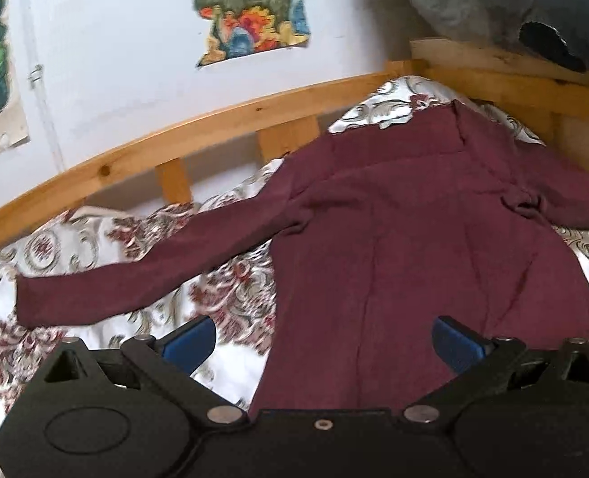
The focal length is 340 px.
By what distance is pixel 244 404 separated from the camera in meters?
0.293

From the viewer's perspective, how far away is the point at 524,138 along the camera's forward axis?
437 mm

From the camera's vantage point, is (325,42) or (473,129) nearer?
(473,129)

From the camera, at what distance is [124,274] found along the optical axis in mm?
444

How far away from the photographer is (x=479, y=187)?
0.405 meters

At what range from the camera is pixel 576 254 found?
26.8cm

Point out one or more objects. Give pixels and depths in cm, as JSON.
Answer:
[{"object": "glossy white satin bedspread", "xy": [96, 251], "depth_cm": 46.4}, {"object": "pale wooden bed rail", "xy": [213, 139], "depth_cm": 55.1}]

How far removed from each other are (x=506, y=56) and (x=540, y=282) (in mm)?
428

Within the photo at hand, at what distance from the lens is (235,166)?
24.13 inches

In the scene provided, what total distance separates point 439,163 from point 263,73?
0.382 m

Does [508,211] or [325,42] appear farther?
[325,42]

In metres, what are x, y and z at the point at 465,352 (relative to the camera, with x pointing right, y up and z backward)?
(0.057, -0.039, -0.100)

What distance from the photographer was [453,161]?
0.437m

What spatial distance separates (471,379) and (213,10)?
0.672 m

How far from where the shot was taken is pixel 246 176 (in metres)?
0.623

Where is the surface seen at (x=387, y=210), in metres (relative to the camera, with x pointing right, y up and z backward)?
(0.119, 0.036, -0.424)

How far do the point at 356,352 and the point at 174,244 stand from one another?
0.307 metres

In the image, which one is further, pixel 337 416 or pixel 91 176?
pixel 91 176
